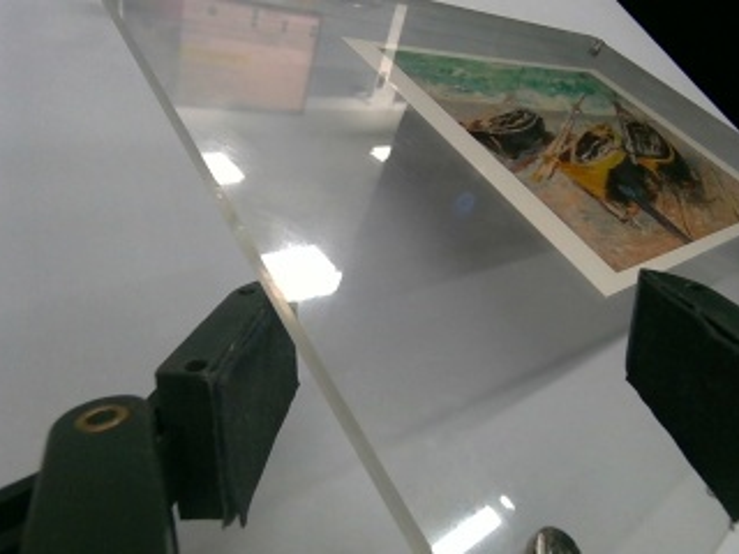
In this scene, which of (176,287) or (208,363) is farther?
(176,287)

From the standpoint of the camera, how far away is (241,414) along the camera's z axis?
75mm

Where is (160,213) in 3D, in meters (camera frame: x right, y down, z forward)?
(-0.064, -0.020, 0.161)

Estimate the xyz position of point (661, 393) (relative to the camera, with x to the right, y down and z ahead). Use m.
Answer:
(0.051, 0.020, 0.083)

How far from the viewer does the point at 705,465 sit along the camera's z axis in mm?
74

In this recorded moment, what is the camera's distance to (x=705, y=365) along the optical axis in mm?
73

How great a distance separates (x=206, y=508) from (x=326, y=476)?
0.060m

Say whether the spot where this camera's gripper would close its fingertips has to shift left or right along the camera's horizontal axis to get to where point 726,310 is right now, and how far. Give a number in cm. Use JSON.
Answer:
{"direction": "right", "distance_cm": 4.0}

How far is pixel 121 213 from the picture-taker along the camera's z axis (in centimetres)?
15.6

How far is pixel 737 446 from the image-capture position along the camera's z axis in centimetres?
6.7

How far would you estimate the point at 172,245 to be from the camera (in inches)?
6.12

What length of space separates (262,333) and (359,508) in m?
0.066

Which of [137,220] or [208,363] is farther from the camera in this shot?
[137,220]

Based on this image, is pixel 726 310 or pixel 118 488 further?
pixel 726 310

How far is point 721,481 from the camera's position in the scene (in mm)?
70

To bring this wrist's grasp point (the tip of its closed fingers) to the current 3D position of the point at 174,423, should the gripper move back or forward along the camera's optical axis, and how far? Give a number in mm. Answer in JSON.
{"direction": "back", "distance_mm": 44}

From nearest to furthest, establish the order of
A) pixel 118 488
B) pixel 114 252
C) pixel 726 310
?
pixel 118 488
pixel 726 310
pixel 114 252

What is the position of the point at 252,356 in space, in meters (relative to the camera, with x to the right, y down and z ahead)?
(-0.017, 0.012, 0.078)

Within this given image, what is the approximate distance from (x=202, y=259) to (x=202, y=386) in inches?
3.77

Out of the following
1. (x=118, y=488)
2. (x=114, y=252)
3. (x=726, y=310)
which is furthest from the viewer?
(x=114, y=252)

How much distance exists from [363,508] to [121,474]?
81 millimetres

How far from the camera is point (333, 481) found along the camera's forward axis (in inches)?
4.96

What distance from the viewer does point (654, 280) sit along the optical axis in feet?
0.291

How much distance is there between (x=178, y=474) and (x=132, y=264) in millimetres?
92

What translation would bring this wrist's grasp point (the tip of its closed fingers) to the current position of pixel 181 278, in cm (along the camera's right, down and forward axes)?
(-7.3, -0.7, 3.7)

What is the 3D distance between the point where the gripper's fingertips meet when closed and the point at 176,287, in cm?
8.1
